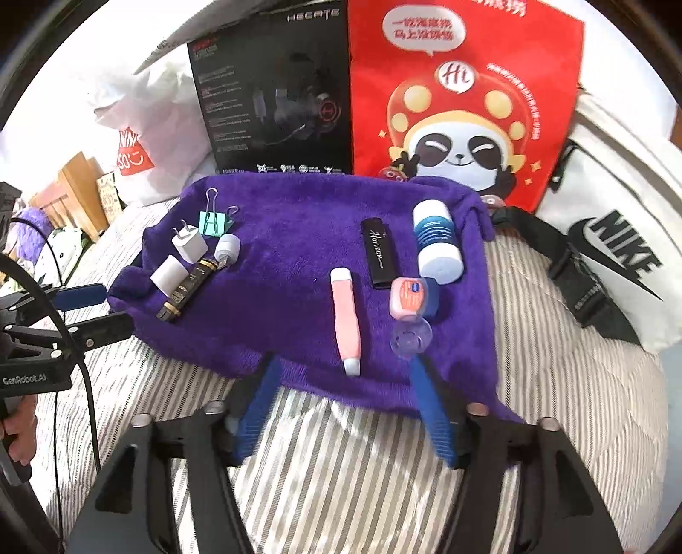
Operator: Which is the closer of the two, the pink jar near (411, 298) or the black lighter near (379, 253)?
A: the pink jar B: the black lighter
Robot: A
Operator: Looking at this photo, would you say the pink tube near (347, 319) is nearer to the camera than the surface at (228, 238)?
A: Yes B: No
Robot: A
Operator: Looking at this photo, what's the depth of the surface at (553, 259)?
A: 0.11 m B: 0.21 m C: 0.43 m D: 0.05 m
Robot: B
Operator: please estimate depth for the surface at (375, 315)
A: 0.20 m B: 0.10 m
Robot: A
